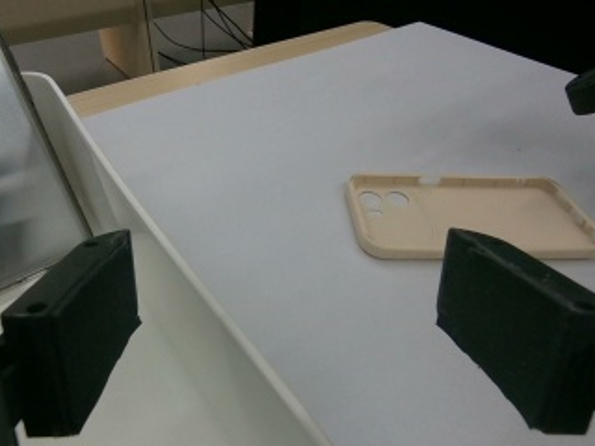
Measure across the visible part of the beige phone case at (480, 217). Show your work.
Real span ≈ 17.4 cm
Endpoints: (350, 217), (586, 217)
Apparent span = 586 - 350 = 236 px
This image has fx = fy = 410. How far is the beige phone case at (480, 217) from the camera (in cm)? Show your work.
Distance from the camera = focal length · real span / apparent span = 410 · 17.4 / 236 = 30.2 cm
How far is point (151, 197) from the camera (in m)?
0.30
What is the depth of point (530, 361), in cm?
7.2
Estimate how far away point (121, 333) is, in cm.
8.9
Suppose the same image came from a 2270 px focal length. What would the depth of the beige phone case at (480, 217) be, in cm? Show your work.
Distance from the camera = focal length · real span / apparent span = 2270 · 17.4 / 236 = 167.4 cm
